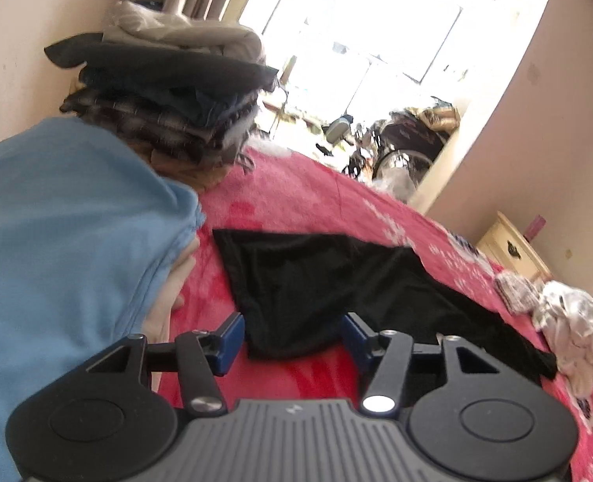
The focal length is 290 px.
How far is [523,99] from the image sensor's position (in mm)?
1196

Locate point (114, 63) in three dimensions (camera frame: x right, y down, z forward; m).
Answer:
(-0.197, -0.196, 0.232)

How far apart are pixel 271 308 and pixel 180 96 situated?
253 millimetres

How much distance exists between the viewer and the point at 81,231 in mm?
146

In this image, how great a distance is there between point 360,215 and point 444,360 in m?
0.464

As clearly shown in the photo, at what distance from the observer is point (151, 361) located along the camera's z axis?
3.49 inches

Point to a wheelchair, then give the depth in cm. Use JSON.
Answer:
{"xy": [404, 151], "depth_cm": 189.6}

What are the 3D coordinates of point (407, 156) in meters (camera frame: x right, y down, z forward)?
(0.792, -0.608, 1.939)

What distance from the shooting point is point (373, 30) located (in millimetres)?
2431

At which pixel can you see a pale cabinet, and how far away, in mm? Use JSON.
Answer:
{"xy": [514, 253], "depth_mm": 1262}

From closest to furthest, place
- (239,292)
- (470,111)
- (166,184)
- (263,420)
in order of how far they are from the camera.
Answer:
1. (263,420)
2. (166,184)
3. (239,292)
4. (470,111)

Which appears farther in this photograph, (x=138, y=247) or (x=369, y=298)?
(x=369, y=298)

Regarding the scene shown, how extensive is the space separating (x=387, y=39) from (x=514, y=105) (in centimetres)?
184.7

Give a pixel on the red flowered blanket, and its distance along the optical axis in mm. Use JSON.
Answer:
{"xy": [291, 186], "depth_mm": 487}

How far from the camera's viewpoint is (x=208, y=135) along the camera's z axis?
306mm

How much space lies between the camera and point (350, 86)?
9.200ft

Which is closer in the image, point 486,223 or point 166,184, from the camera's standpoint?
point 166,184

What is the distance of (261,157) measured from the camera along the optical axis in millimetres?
522

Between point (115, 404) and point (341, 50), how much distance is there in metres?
3.293

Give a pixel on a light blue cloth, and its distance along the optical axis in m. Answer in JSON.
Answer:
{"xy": [67, 237], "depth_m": 0.137}

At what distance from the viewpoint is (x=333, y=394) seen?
225mm

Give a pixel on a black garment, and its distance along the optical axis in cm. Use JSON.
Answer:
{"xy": [310, 281], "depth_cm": 32.6}
